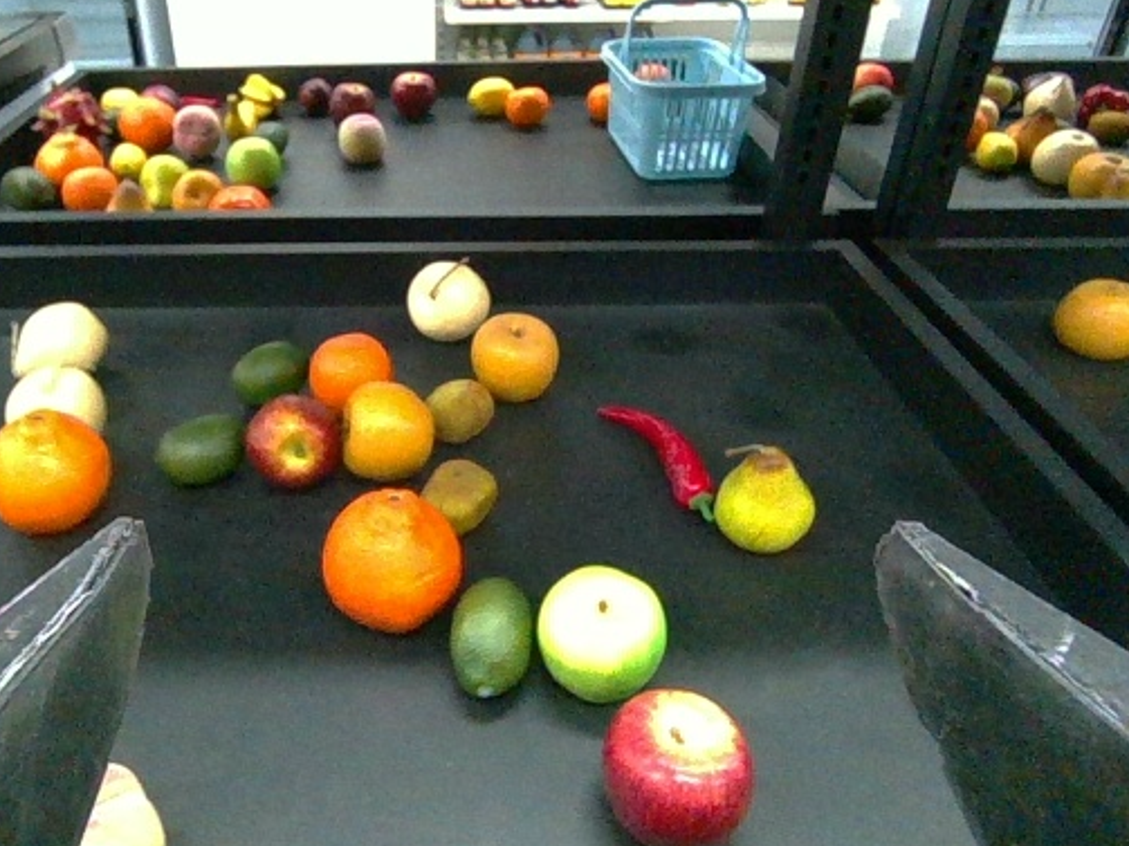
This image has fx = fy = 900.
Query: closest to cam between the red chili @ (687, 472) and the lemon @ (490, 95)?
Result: the red chili
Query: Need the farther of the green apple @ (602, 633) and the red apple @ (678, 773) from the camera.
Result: The green apple is the more distant one.
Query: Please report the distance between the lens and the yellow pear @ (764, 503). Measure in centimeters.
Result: Maybe 68 centimeters.
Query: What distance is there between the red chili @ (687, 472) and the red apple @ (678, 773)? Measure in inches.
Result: approx 12 inches
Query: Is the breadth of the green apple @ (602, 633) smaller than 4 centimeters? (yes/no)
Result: No
